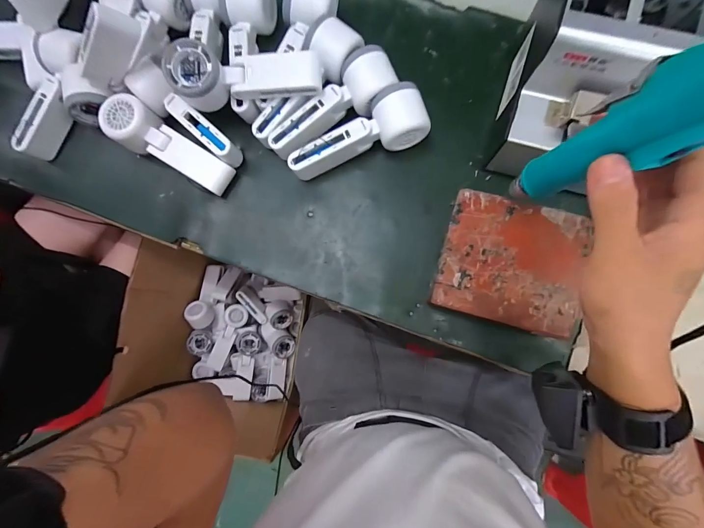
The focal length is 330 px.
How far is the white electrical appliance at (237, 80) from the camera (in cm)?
38.5
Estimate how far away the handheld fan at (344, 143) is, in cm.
39.7
